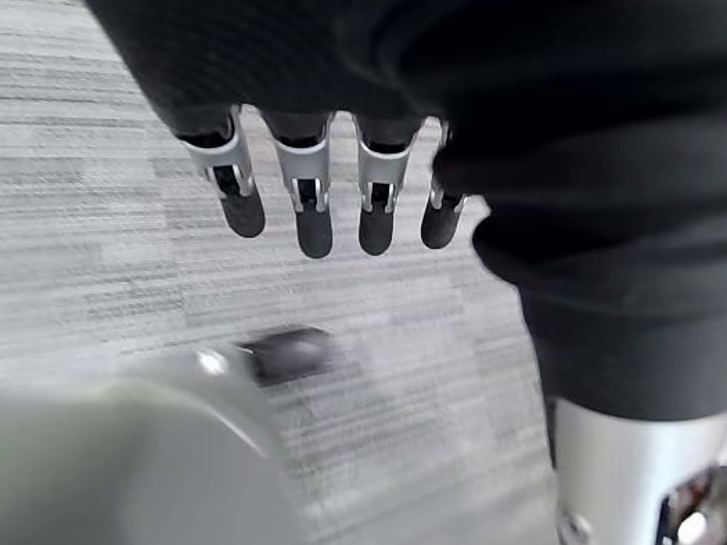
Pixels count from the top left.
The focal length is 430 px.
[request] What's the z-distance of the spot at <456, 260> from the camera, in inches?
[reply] Around 27.3in.
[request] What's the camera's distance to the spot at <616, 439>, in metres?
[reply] Around 0.066m.
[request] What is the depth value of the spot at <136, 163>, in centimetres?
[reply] Around 54.4cm.
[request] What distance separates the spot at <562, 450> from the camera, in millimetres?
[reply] Around 75mm.
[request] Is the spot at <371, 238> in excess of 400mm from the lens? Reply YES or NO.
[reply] NO.
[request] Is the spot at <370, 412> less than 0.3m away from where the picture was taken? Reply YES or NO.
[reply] NO.
